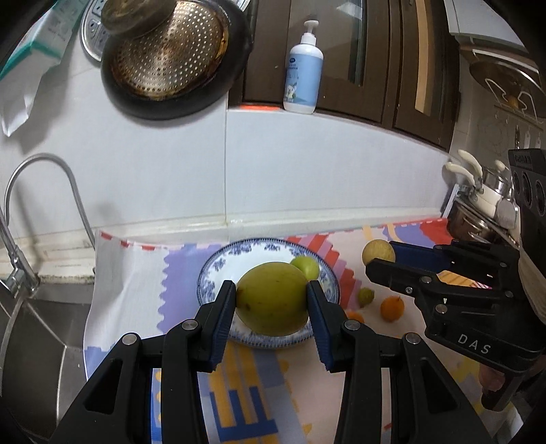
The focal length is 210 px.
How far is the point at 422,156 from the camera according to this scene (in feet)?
1.35

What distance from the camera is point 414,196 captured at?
0.48 metres

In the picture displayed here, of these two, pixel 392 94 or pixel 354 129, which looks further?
pixel 392 94

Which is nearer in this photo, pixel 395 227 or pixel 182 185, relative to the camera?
pixel 182 185

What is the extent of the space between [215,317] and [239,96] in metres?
0.36

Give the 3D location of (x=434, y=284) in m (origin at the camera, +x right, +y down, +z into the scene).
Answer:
(0.099, 0.031, 0.095)

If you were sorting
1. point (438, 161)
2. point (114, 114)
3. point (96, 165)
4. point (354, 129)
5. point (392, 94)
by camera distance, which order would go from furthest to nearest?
point (438, 161) > point (392, 94) > point (354, 129) > point (96, 165) > point (114, 114)

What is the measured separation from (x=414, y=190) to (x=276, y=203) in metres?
0.40

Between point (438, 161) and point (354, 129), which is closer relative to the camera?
point (354, 129)

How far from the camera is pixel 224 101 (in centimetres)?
26.1

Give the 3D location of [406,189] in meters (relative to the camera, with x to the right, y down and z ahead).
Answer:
(0.359, -0.113, 0.459)

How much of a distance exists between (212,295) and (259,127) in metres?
0.26

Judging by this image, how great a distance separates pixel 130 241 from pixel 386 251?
0.38 metres

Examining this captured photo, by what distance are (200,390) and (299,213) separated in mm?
344

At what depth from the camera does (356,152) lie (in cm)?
36.6

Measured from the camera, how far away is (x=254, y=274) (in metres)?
0.11

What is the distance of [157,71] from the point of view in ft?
0.58

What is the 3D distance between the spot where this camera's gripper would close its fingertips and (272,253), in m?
0.24

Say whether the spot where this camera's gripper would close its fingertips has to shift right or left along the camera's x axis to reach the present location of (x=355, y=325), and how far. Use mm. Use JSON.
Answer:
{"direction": "right", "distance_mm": 34}

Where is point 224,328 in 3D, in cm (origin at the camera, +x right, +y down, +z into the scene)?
(-2.0, 4.2, 8.3)

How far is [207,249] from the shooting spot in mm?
364

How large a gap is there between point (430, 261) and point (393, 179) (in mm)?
379

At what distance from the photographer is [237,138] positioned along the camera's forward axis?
30.0cm

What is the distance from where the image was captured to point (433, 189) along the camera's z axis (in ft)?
1.61

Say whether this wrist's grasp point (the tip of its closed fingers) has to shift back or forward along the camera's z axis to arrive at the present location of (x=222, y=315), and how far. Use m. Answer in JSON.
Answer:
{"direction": "back", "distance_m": 0.047}

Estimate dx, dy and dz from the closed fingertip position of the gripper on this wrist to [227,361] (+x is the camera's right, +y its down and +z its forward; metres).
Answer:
(-0.050, 0.116, 0.078)

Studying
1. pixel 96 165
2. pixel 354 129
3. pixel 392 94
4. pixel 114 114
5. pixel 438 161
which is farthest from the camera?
pixel 438 161
